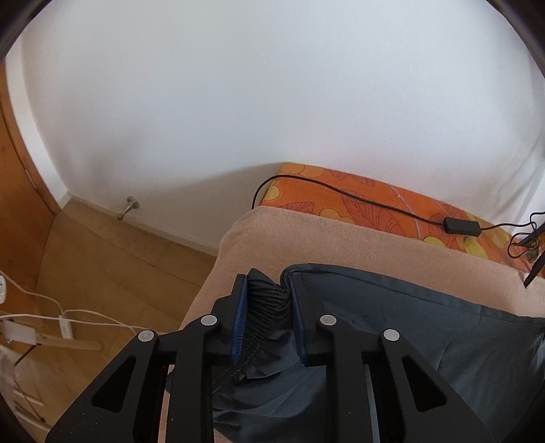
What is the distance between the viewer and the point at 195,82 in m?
0.223

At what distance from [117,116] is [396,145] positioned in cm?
48.5

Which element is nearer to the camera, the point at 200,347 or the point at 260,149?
the point at 200,347

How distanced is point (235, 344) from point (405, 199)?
0.269 m

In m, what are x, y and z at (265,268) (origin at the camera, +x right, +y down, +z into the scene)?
(-0.005, 0.036, 0.178)

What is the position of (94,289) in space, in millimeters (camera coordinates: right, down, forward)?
(-567, 203, 478)

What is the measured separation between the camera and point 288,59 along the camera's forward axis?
17.7cm

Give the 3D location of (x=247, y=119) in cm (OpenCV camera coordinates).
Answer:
(-3.2, -14.2, 25.3)

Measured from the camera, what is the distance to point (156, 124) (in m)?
0.294

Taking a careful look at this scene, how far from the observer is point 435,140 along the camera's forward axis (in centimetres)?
18.5

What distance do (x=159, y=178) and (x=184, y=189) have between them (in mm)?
68

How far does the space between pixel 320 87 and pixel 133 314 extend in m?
0.639

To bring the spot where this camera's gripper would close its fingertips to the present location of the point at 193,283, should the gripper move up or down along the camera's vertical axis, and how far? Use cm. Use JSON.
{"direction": "down", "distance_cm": 11.7}

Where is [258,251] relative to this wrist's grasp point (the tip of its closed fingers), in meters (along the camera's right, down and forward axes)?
(-0.011, -0.012, 0.058)

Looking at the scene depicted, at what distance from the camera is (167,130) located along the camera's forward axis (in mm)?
299

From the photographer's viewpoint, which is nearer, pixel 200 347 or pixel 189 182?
pixel 200 347

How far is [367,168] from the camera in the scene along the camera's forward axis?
0.253 metres

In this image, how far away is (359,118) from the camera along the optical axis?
0.680 feet

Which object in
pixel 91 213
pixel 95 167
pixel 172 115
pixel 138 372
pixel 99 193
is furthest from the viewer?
pixel 91 213

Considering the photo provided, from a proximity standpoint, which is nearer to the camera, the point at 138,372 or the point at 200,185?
the point at 138,372

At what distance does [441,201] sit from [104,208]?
100.9 centimetres

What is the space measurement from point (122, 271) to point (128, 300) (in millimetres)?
106

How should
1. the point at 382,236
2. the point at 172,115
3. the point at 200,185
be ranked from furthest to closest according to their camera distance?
1. the point at 200,185
2. the point at 172,115
3. the point at 382,236

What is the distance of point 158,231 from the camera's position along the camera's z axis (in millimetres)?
603

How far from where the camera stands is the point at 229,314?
3.18 inches

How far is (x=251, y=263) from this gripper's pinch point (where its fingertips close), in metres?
0.054

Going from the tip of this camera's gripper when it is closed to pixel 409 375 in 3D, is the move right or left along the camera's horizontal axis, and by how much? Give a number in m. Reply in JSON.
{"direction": "right", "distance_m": 0.049}
